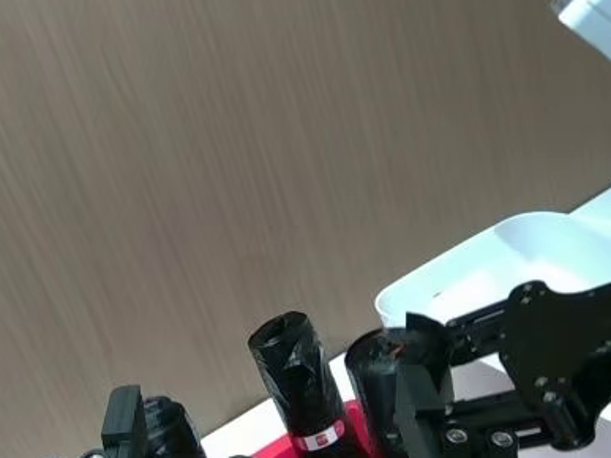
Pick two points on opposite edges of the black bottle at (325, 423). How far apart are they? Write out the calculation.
Real size ≈ 3.8 cm
Edge pixels: (292, 439), (345, 415)
Apparent size = √((345 − 292)² + (439 − 415)²) = 58 px
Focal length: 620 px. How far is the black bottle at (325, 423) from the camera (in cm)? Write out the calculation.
Distance = focal length × real size / apparent size = 620 × 3.8 / 58 = 40.6 cm
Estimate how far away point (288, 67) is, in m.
0.59
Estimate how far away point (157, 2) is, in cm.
52.7
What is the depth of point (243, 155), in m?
0.58
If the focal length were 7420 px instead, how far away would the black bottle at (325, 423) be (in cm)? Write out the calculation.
Distance = focal length × real size / apparent size = 7420 × 3.8 / 58 = 486.1 cm
